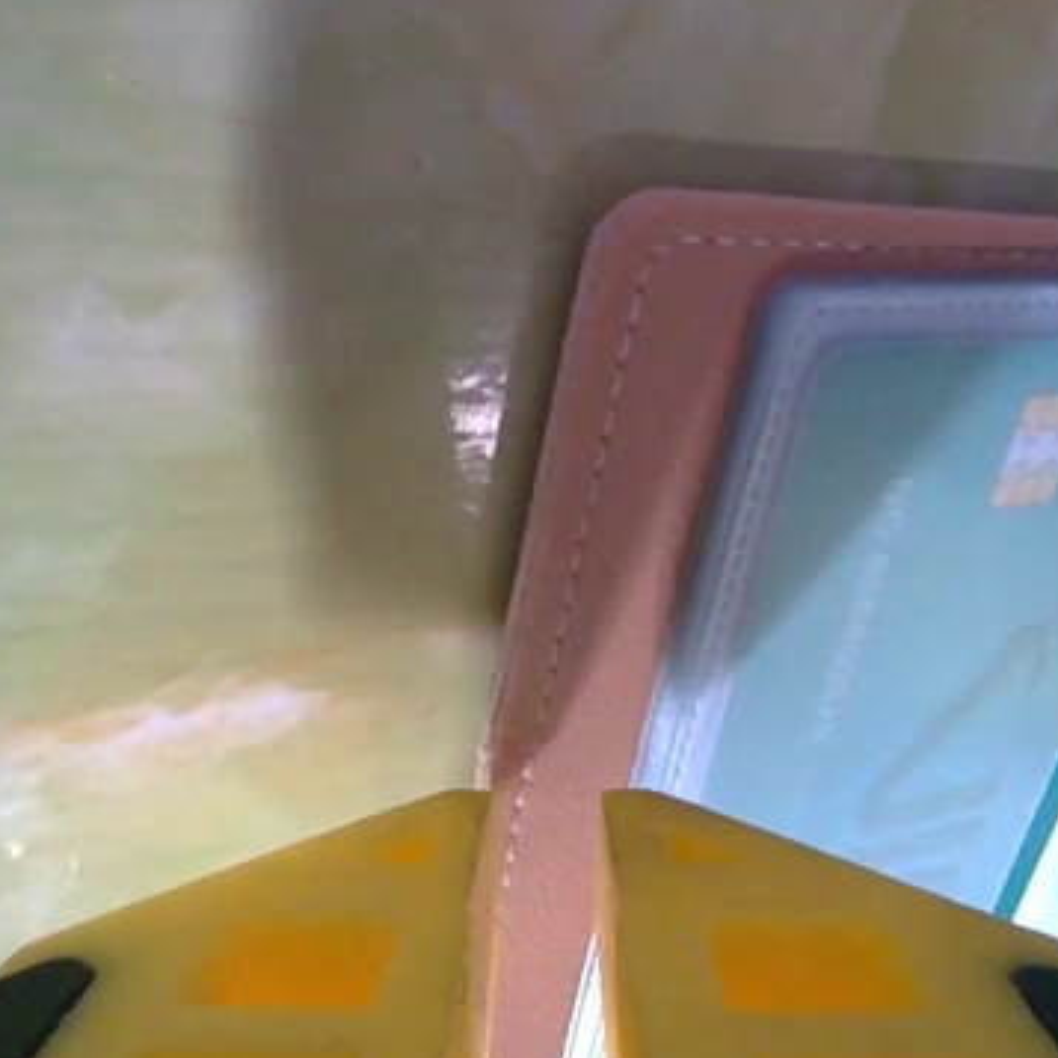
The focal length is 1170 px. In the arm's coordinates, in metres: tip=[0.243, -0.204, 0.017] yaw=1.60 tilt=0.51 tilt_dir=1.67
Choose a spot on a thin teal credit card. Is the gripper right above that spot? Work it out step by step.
Thin teal credit card: pixel (920, 591)
Going straight down, the gripper lands at: (530, 753)
Error right in the image ~ 0.037 m
Error up in the image ~ 0.008 m
Image right, in the arm's axes = (cos(yaw), sin(yaw)) = (cos(1.60), sin(1.60)) = (-0.029, 1.000)
Image up, in the arm's axes = (-sin(yaw), cos(yaw)) = (-1.000, -0.029)
Move = error right * image right + error up * image up = 0.037 * (-0.029, 1.000) + 0.008 * (-1.000, -0.029) = (-0.009, 0.037) m
Target = tip + move = (0.243, -0.204) + (-0.009, 0.037) = (0.234, -0.167) m
Distance to move = sqrt((-0.009)**2 + 0.037**2) = 0.038 m
Lined up (within 0.02 m)? 0.038 >= 0.02, so no
